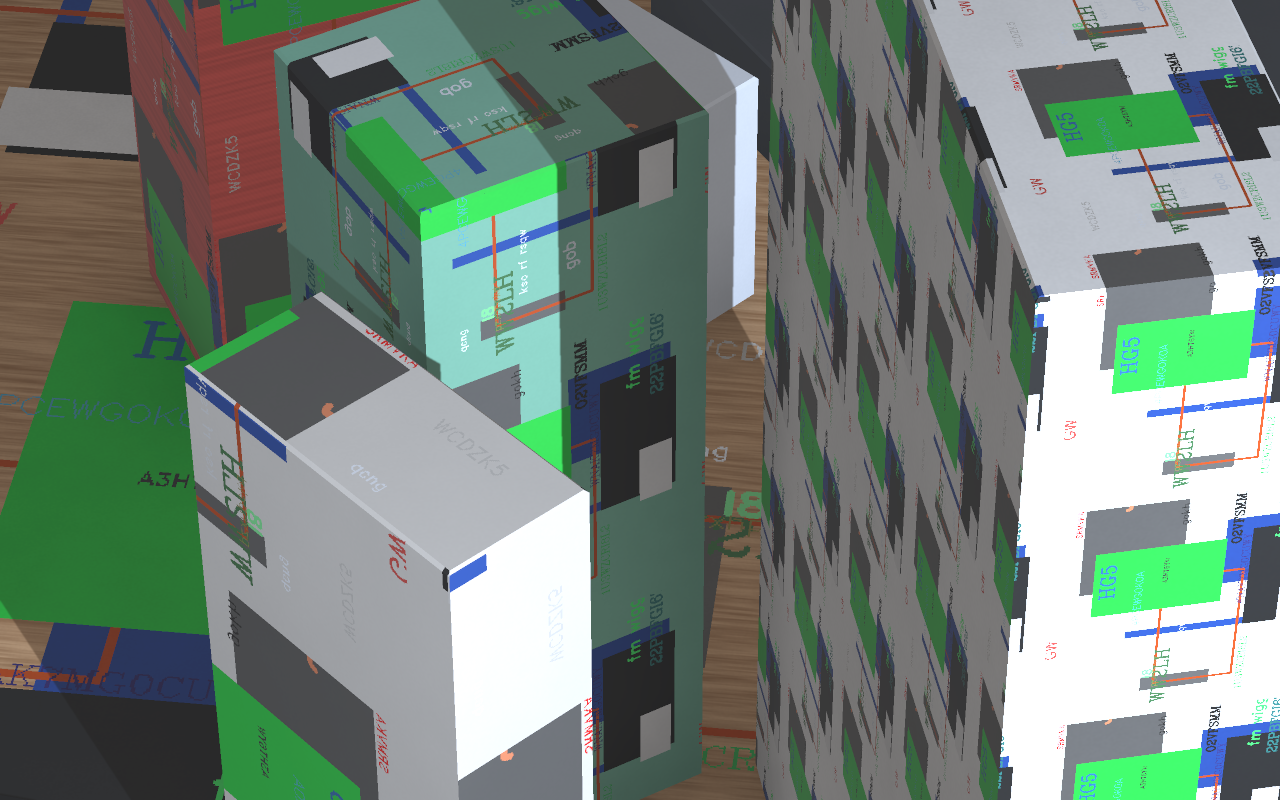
pixel (129, 121) depth value = 127.7 centimeters
foreground pick, pixel (397, 13) vs pixel (721, 470) = Pixel (397, 13)
pixel (24, 298) range from camera = 121.4 centimeters
Euclidean pixel (129, 121)–pixel (266, 797) = 36.1 centimeters
distance pixel (24, 298) to pixel (603, 229) = 32.3 centimeters
viewer distance to pixel (266, 797) = 96.7 centimeters
distance from pixel (621, 760) to pixel (721, 470) = 13.1 centimeters
